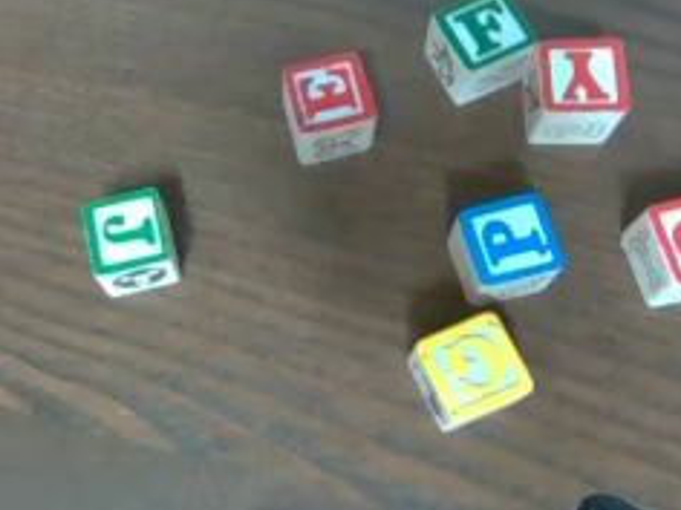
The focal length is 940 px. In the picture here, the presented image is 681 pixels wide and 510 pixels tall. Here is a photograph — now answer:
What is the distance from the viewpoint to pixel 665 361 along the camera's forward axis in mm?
372

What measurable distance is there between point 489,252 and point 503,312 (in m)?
0.036

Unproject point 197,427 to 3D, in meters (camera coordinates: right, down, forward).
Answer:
(-0.055, 0.066, 0.356)

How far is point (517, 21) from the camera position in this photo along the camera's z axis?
0.376 meters

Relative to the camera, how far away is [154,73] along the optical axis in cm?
39.9

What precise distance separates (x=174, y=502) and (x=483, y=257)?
5.65 inches

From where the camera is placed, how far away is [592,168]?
15.46 inches

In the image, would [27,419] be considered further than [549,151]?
No

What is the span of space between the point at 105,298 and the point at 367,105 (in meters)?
0.128

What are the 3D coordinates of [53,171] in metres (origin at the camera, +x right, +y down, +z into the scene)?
(-0.122, -0.035, 0.384)

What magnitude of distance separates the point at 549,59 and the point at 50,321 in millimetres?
217

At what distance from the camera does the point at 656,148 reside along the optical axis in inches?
15.59

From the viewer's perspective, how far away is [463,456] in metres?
0.358

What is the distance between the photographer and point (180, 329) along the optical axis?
36.7cm

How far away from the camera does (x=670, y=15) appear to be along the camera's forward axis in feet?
1.356

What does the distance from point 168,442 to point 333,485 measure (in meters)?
0.063

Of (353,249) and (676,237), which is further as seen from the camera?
(353,249)

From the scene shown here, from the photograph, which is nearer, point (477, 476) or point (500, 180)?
point (477, 476)

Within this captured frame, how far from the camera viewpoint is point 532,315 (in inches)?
14.75

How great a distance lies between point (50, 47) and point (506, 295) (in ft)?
0.718

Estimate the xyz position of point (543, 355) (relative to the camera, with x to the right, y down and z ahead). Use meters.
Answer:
(0.072, 0.037, 0.371)
